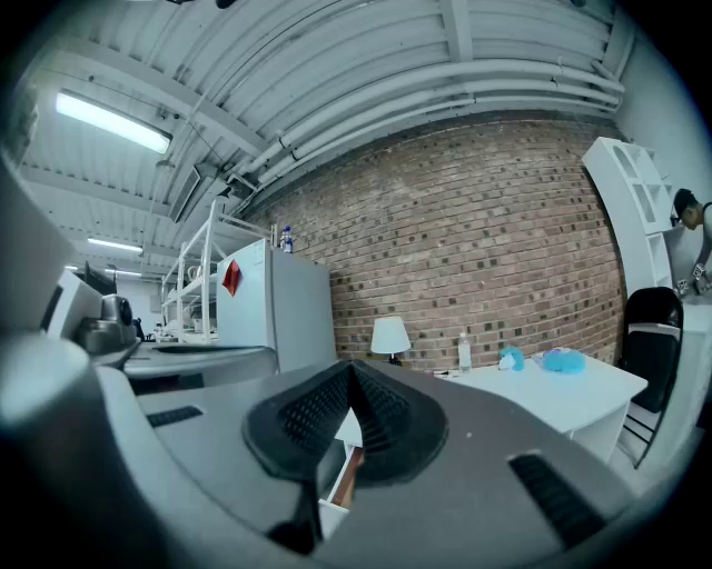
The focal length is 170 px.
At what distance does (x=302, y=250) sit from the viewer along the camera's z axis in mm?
1394

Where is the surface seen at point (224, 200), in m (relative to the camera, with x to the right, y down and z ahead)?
(-1.159, -0.697, 1.206)

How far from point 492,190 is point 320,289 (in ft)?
4.164

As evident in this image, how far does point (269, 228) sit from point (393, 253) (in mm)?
1335

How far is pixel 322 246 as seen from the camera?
4.278 feet

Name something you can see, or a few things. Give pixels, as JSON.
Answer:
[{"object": "drawer", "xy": [340, 472]}]

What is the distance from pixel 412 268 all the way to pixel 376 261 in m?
0.237

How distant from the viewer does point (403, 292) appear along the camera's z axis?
1.004m

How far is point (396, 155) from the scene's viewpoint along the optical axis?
1.103 metres

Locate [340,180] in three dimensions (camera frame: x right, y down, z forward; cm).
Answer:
(-10.4, -82.4, 129.6)

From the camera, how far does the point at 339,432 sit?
0.468 metres

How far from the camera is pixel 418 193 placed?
101.2 centimetres

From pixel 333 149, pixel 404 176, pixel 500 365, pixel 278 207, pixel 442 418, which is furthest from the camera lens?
pixel 278 207

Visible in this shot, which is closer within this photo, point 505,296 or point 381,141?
point 505,296

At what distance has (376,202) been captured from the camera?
1138 millimetres

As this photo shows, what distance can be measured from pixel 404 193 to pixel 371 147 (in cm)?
59.2

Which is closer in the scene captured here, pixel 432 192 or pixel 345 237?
pixel 432 192

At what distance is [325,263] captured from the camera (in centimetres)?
127.4
